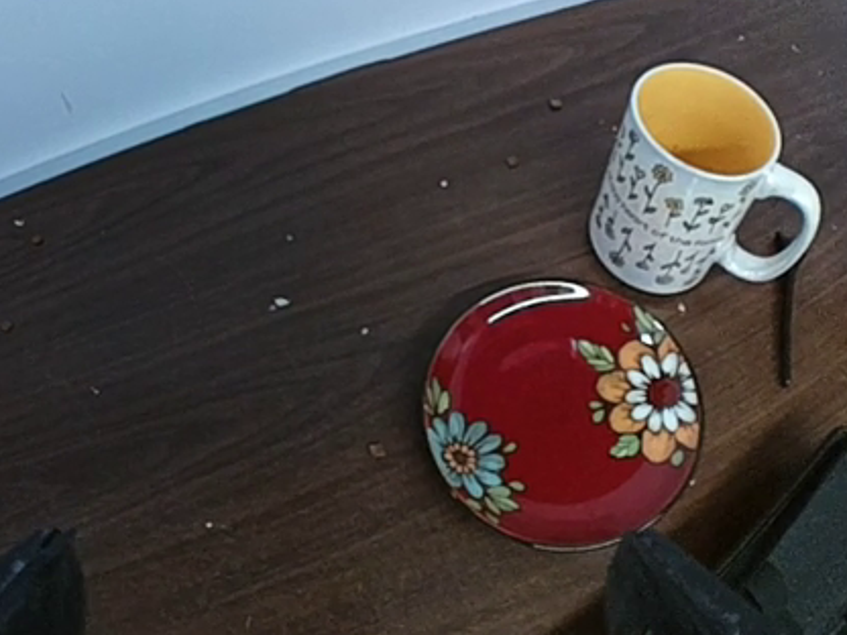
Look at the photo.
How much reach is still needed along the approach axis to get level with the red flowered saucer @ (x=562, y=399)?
22.6 centimetres
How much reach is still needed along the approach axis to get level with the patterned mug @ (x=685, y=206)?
24.1 centimetres
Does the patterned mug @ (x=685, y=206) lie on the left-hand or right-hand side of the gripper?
right
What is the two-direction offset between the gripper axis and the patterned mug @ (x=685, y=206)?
right 17.8 centimetres / down 4.1 centimetres
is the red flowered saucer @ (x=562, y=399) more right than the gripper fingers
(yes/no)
yes
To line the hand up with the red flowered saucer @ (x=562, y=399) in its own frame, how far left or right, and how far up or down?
right 12.2 centimetres / down 15.2 centimetres
